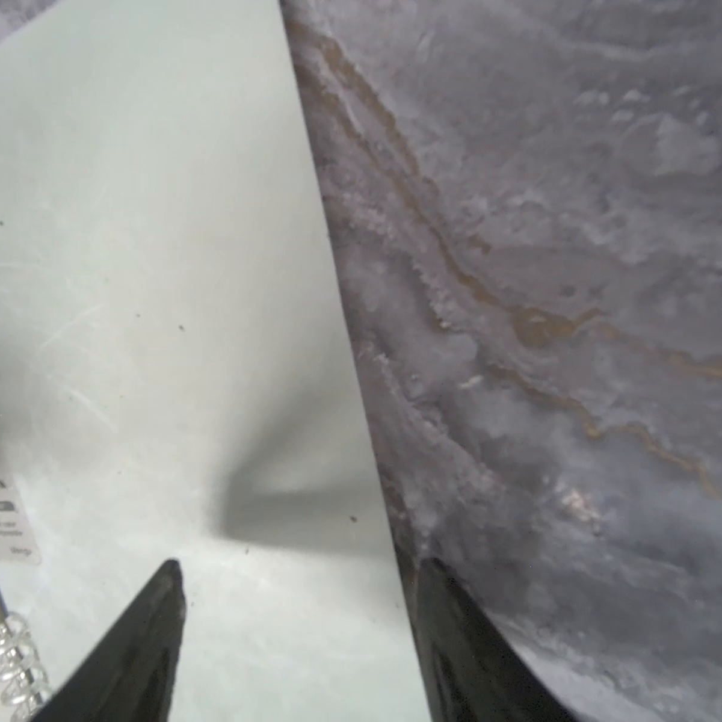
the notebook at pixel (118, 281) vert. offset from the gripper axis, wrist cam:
0.057 meters up
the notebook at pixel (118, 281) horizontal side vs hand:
left
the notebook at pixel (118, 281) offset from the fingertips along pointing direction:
0.039 meters
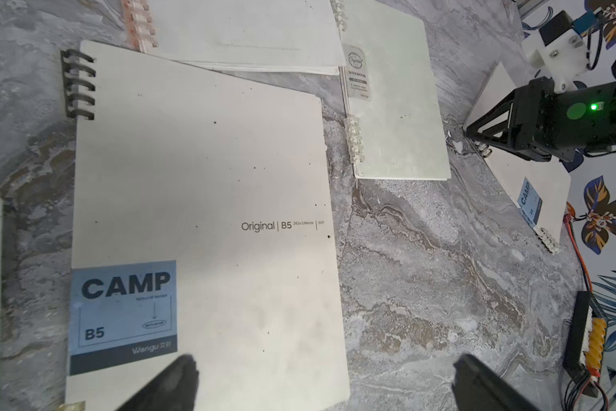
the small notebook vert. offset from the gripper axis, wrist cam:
0.045 meters up
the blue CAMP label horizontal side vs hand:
left
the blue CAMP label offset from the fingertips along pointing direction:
0.066 meters
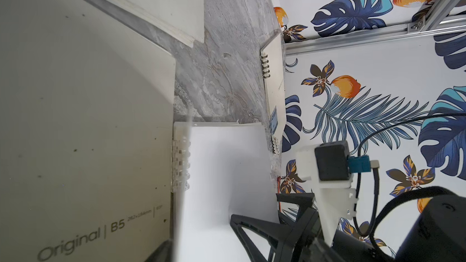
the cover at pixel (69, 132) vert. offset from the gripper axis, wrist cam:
0.049 meters up
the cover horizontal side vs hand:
left
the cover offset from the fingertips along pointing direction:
0.030 meters
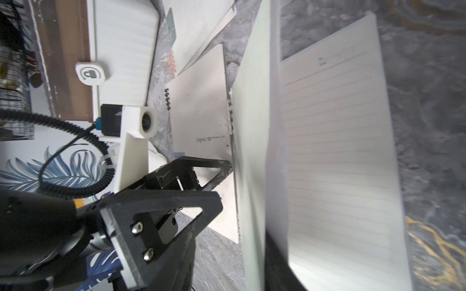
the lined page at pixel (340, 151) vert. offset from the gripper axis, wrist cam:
0.022 meters up
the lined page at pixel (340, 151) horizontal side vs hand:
right
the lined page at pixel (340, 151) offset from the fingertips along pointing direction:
0.055 meters
